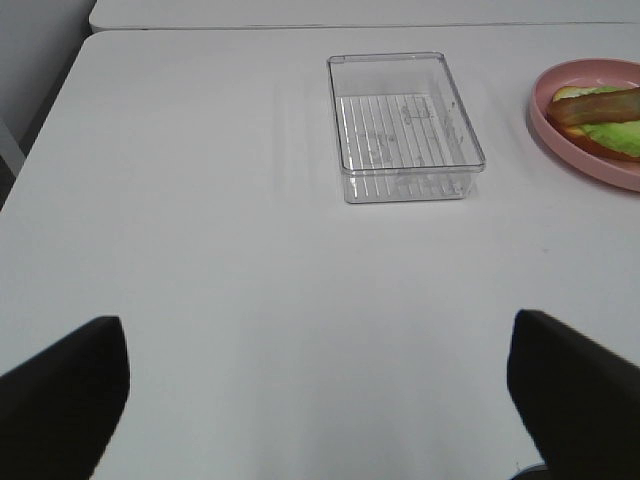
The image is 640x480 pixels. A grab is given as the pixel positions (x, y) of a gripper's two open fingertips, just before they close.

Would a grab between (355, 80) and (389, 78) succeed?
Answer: No

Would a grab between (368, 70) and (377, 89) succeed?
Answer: Yes

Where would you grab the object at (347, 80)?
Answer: [[432, 131], [476, 128]]

